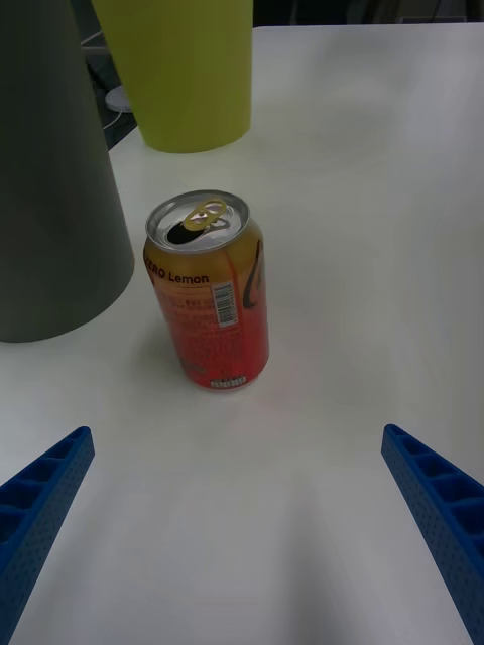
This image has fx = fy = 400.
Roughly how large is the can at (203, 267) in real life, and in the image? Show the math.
True span ≈ 12.8 cm
Edge pixels: (200, 190), (210, 388)
Span in the image = √((210 - 200)² + (388 - 190)²) = 198 px
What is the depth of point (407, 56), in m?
0.694
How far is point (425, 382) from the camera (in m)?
0.271
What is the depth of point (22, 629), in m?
0.200
